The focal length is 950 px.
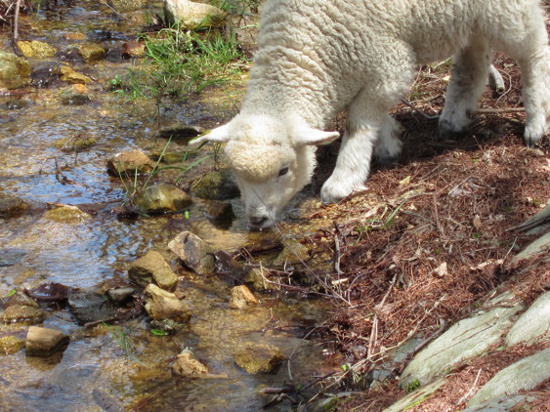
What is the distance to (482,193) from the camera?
5295 millimetres

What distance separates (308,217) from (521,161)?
1.28m

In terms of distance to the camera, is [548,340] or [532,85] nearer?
[548,340]

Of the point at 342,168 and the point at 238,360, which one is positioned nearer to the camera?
the point at 238,360

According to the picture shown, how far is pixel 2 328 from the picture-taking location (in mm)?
4460

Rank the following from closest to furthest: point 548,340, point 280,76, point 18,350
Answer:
point 548,340 < point 18,350 < point 280,76

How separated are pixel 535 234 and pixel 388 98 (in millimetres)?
1466

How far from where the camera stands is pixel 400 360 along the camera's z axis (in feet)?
13.2

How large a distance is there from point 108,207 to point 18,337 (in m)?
1.36

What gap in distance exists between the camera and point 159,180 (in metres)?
5.97

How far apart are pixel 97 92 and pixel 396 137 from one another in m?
2.29

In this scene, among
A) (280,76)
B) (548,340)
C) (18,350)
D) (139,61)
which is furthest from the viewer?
(139,61)

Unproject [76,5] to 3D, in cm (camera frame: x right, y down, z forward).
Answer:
(-178, -181, 838)

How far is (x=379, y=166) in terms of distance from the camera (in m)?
6.14

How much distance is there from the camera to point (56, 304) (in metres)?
4.67

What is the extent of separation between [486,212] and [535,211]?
0.26 metres

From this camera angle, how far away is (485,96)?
266 inches

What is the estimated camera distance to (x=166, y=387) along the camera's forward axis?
13.7 feet

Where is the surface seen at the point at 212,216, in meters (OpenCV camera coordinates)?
(-0.37, 0.06, 5.67)

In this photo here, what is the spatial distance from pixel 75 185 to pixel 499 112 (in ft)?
9.30

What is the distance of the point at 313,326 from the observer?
4.68 metres

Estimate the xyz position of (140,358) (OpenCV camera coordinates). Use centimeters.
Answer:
(-62, 70, 435)

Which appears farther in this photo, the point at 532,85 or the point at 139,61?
the point at 139,61
